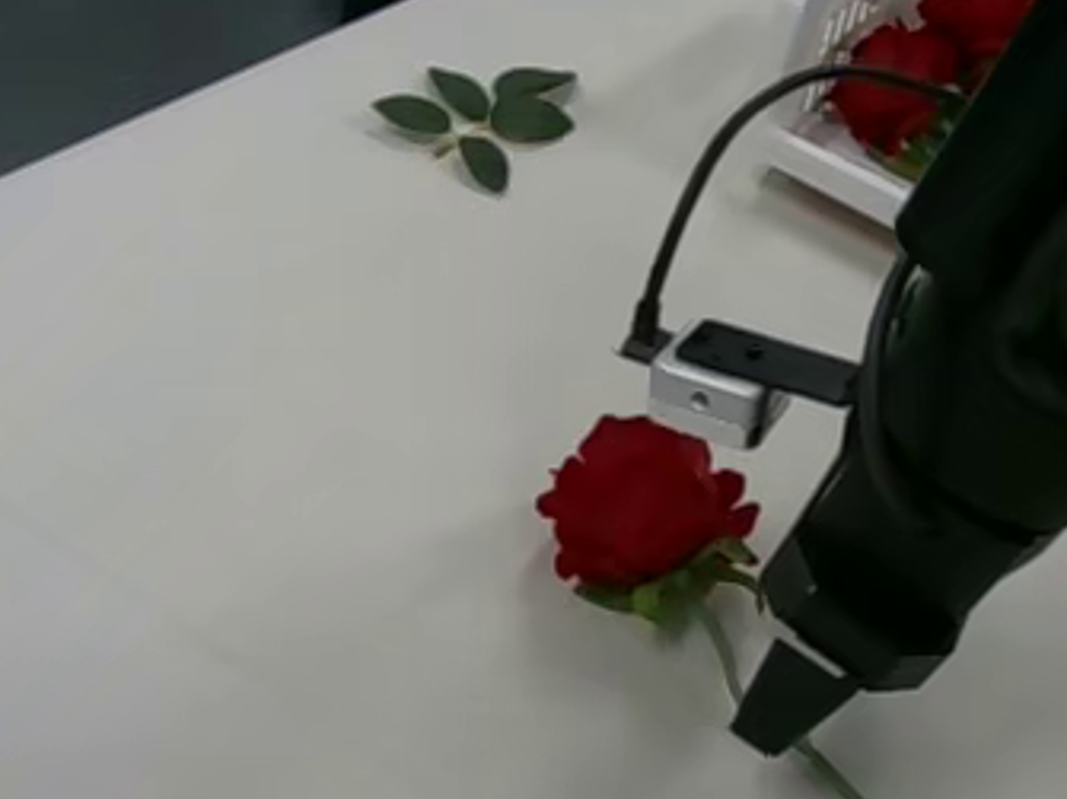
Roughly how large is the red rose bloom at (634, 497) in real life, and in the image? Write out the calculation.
Real size: about 6.9 cm
Edges: (557, 536), (711, 459)
Size in pixels = sqrt((711 - 557)^2 + (536 - 459)^2) = 172 px
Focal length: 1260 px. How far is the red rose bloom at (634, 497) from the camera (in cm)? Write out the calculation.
Distance = focal length * real size / size in pixels = 1260 * 6.9 / 172 = 50.5 cm
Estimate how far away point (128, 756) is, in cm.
41.3
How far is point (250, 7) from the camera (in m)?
2.169
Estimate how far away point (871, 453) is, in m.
0.365
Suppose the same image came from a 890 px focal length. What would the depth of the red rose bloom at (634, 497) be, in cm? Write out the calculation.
Distance = focal length * real size / size in pixels = 890 * 6.9 / 172 = 35.7 cm
